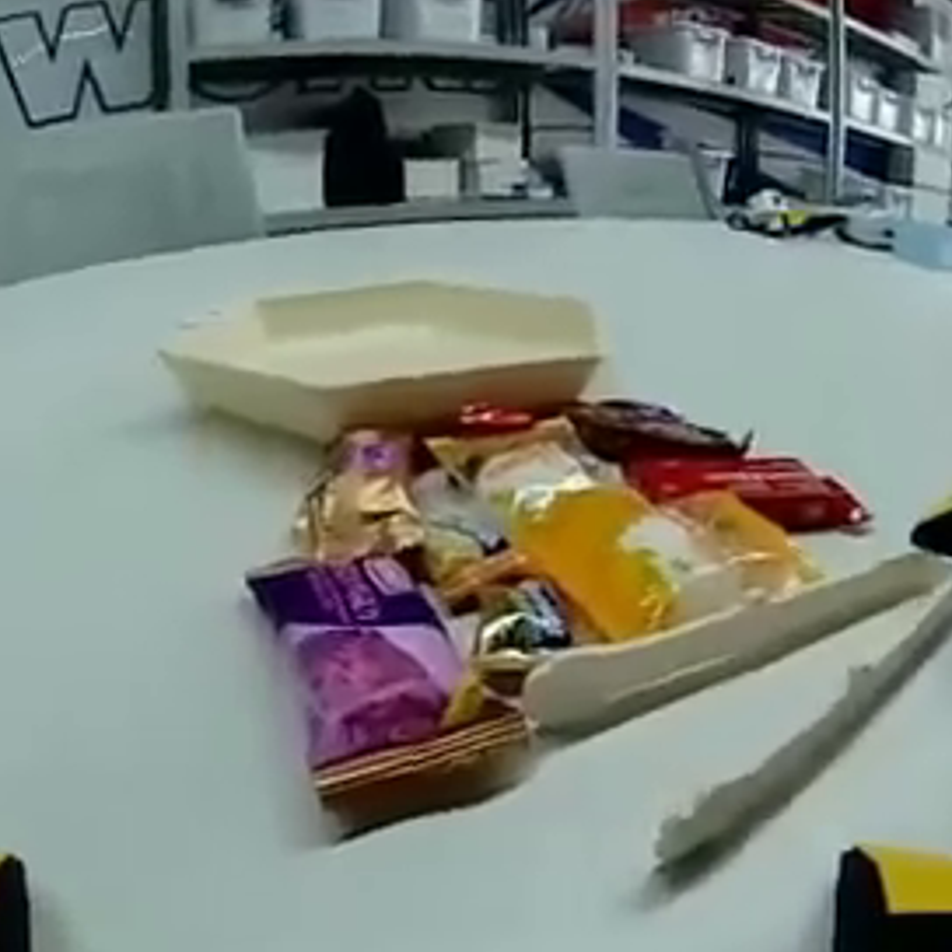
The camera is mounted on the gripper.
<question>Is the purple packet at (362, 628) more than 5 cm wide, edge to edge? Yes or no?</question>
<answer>no</answer>
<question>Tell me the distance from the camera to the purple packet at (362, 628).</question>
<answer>16 cm</answer>
